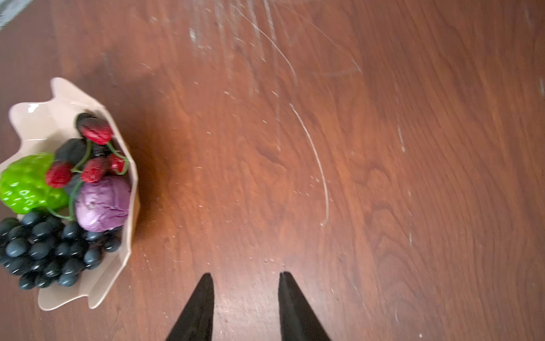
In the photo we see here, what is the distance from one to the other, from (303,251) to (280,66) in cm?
18.1

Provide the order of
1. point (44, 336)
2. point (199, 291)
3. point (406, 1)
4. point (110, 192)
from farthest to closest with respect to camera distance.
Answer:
1. point (44, 336)
2. point (110, 192)
3. point (406, 1)
4. point (199, 291)

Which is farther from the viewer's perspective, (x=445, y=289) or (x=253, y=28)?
(x=253, y=28)

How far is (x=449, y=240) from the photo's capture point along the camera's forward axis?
0.200 metres

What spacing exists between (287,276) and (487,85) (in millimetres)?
214

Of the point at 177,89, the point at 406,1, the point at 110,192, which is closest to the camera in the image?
the point at 406,1

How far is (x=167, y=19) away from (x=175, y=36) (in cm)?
2.7

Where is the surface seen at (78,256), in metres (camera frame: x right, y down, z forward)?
(-0.232, 0.096, 0.235)

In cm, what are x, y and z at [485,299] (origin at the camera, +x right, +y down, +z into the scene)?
(16.6, 9.4, 19.6)

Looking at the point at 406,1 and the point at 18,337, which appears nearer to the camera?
the point at 406,1

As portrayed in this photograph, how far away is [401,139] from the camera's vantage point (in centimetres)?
20.4

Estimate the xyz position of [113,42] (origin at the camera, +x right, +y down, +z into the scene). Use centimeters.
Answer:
(-22.9, -17.3, 27.9)

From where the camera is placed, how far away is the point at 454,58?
19.3 cm

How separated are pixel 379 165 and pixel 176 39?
0.267 metres

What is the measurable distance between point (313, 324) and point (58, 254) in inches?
12.38

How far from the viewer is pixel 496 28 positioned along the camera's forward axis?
186 millimetres

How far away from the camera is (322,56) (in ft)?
0.707

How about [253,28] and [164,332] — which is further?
[164,332]

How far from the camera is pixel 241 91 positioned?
0.775 feet

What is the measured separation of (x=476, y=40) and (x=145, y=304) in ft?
1.429

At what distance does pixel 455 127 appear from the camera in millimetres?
195

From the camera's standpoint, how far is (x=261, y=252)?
239 mm

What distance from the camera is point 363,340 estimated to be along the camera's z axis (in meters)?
0.219
